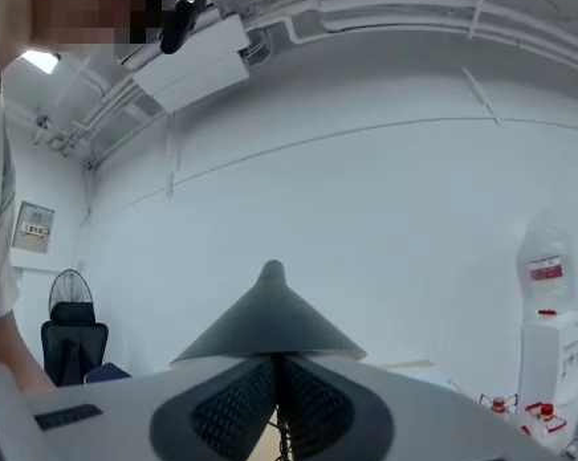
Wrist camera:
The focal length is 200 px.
(1) Give an estimate of the distance between point [382, 147] and point [418, 314]. Measure in m.
Solution: Approximately 0.96 m.
(2) Measure how far point [446, 212] and point [214, 251] are from each other. Measure in m.
Solution: Approximately 1.40 m.
(3) Quick check: how far is point [182, 284] from point [263, 186] in m?
Solution: Approximately 0.88 m.
(4) Checking: how far is point [446, 212] from my camera right now in m?
Solution: Approximately 0.94 m.
(5) Which is at less depth: point [418, 314] or point [214, 251]?
Solution: Point [418, 314].
(6) Is point [267, 119] or is point [382, 147] the farther one from the camera?
Solution: Point [267, 119].
(7) depth of point [263, 186]
Measure in m.
Solution: Approximately 1.29 m.
